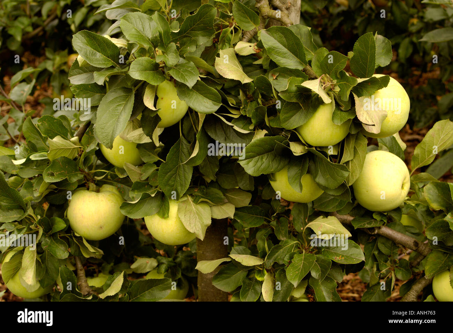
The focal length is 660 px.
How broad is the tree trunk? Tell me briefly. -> Side to side, the width of the tree trunk is about 1.9 in.
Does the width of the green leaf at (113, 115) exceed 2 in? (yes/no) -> No
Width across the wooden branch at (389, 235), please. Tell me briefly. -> In reality, the wooden branch at (389, 235) is 0.6 in wide.
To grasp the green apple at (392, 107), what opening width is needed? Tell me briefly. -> Side to side, the width of the green apple at (392, 107) is about 3.0 in.
